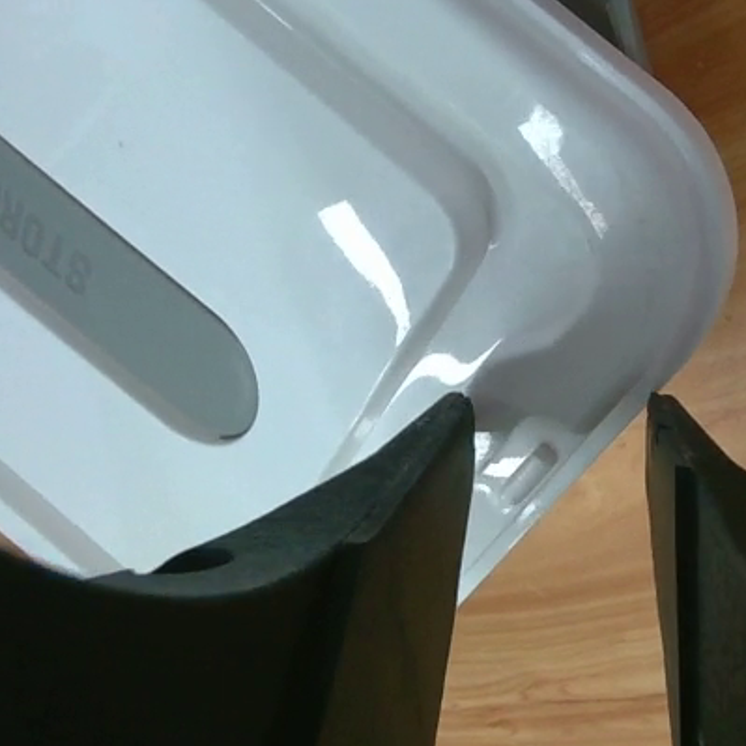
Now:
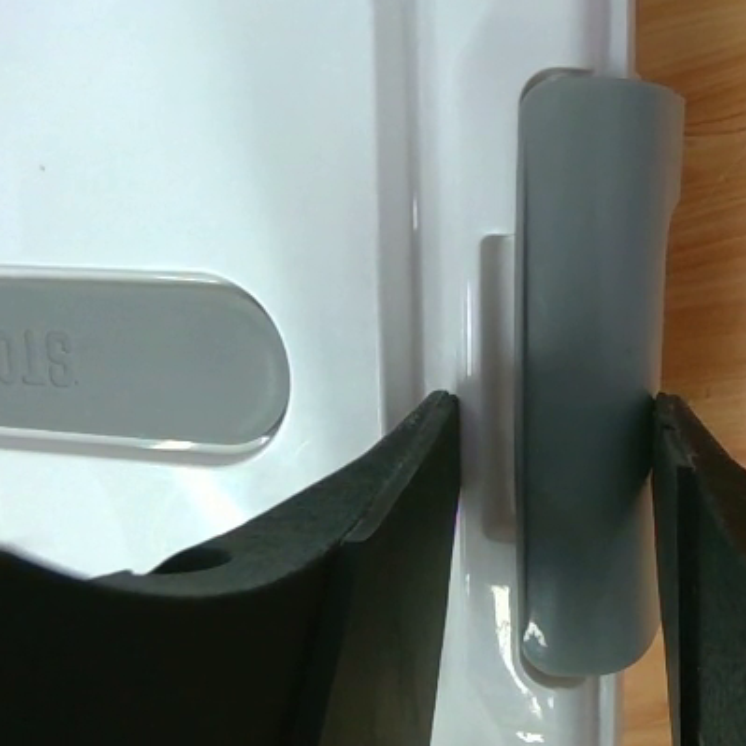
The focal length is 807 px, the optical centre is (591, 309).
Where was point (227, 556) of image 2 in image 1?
on the gripper
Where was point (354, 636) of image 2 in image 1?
on the gripper
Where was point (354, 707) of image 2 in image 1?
on the gripper
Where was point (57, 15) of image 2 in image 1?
out of view
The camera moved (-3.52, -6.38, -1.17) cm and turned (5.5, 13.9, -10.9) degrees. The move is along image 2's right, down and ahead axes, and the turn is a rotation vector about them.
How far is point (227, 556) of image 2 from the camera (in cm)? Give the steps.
In image 1: it moves with the camera, so can't triangulate
Depth by eye ≈ 7.4 cm
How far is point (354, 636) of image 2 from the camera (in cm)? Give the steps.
In image 1: it moves with the camera, so can't triangulate
Depth by eye ≈ 7.5 cm
